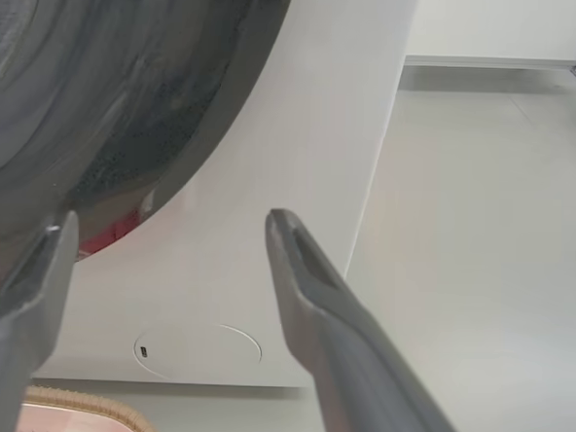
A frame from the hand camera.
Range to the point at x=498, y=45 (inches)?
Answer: 38.0 inches.
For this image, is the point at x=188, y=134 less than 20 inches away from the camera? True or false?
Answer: true
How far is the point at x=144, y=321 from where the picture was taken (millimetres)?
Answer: Estimated at 381 millimetres.
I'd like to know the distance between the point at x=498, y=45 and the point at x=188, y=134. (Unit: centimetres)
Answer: Roughly 88.3 centimetres.
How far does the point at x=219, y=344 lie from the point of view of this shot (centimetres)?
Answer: 41.7 centimetres from the camera.
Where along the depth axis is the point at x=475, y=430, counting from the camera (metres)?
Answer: Estimated at 0.506 metres.
